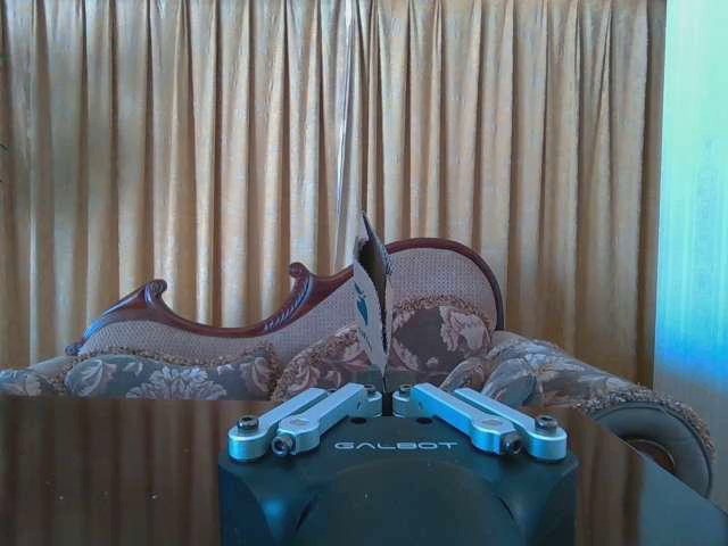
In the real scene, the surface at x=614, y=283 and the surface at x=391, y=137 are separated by 138 centimetres, point to point.
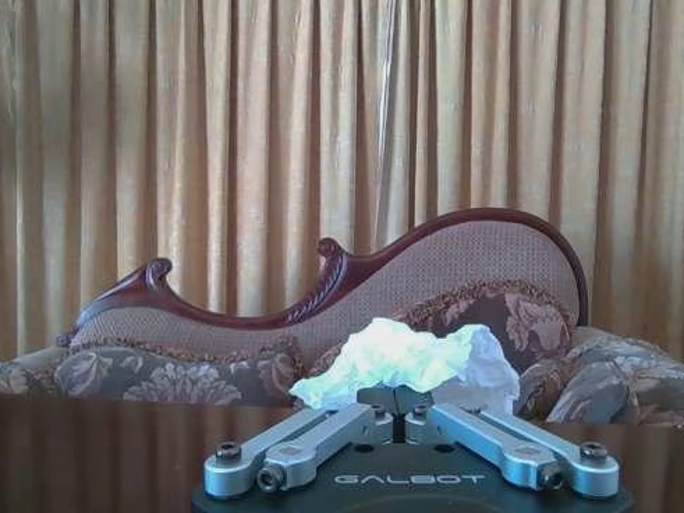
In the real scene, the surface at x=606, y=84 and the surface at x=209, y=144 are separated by 163 centimetres, point to point.
